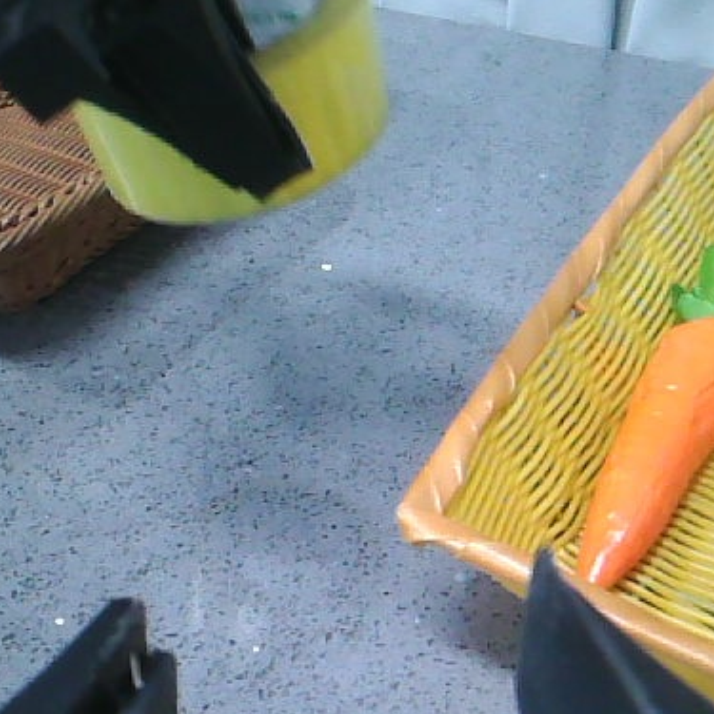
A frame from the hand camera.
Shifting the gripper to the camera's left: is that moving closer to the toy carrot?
no
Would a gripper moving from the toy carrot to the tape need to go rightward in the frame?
no
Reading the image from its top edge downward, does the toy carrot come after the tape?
yes
